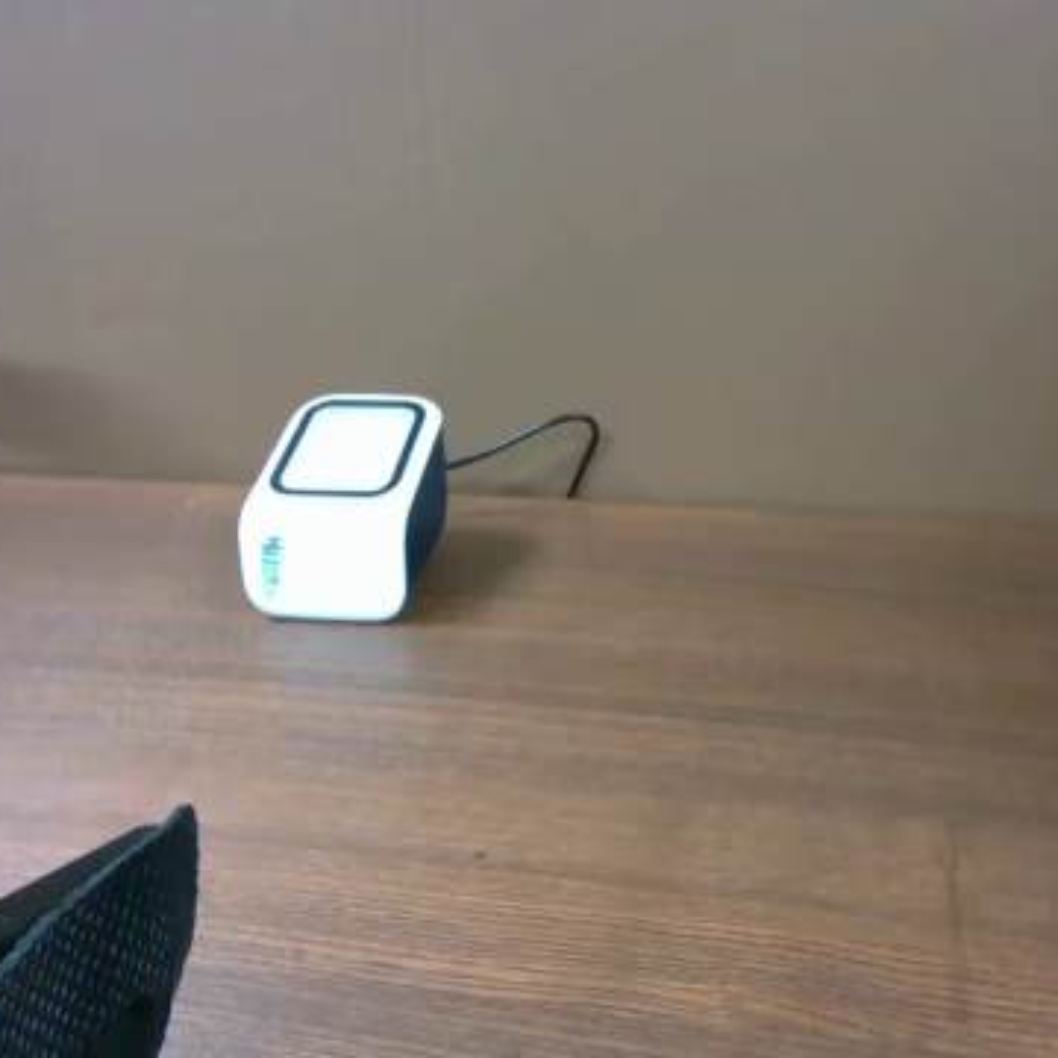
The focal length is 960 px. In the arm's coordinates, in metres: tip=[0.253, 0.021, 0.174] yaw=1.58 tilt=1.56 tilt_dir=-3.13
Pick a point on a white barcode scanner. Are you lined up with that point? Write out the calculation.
White barcode scanner: pixel (345, 509)
Spot straight below the gripper: below the picture
Gap right in the picture ≈ -0.161 m
Gap up in the picture ≈ 0.370 m
Picture right, in the arm's axes = (cos(yaw), sin(yaw)) = (cos(1.58), sin(1.58)) = (-0.009, 1.000)
Picture up, in the arm's axes = (-sin(yaw), cos(yaw)) = (-1.000, -0.009)
Move = gap right × picture right + gap up × picture up = -0.161 × (-0.009, 1.000) + 0.370 × (-1.000, -0.009) = (-0.369, -0.164) m
New position = tip + move = (0.253, 0.021) + (-0.369, -0.164) = (-0.116, -0.143) m
Distance to move = √((-0.369)² + (-0.164)²) = 0.404 m
Lined up (within 0.02 m)? 0.404 ≥ 0.02, so no
